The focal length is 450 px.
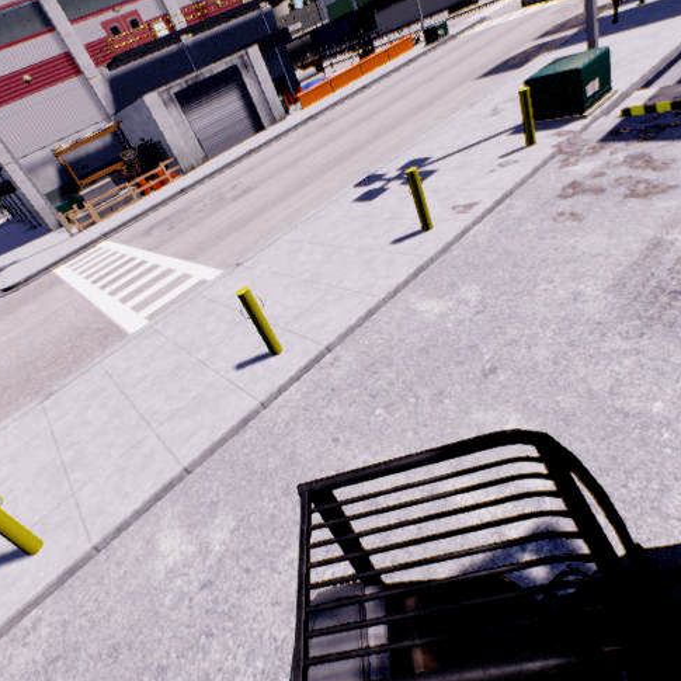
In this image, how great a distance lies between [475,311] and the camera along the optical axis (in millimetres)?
6377

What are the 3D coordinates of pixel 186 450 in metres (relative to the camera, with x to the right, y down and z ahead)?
(-2.09, 1.48, 6.02)

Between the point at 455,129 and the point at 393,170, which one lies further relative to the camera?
the point at 455,129

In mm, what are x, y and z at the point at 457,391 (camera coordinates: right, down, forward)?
(1352, 585, 5301)

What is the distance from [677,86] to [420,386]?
10.4 meters

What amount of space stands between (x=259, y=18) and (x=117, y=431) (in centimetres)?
4191

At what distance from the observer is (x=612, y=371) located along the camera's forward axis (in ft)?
15.5

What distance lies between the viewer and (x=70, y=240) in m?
25.0

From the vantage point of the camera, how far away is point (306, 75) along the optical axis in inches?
1789

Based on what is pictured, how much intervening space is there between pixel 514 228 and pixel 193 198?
18773 mm

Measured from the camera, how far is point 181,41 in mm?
33886

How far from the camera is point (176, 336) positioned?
9.10 m

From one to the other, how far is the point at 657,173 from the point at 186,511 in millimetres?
8785

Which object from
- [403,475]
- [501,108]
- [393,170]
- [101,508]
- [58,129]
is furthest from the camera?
[58,129]

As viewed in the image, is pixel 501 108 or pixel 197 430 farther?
pixel 501 108

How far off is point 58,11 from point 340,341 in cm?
3615

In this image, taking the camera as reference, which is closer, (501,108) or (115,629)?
(115,629)

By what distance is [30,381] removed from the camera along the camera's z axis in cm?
1088

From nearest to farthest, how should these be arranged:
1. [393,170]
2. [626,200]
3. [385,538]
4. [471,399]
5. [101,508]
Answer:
[385,538] → [471,399] → [101,508] → [626,200] → [393,170]

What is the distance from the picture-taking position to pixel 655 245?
6.10 meters

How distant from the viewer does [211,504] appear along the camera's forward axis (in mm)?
5273

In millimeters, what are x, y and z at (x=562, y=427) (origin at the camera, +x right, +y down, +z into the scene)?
(2132, 835, 4427)

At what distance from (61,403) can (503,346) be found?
8111 mm
